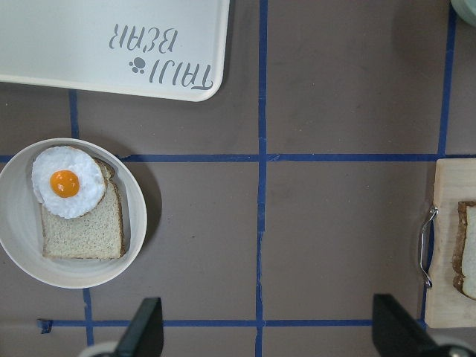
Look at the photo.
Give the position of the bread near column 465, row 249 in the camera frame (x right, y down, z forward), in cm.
(29.3, 9.2, 44.7)
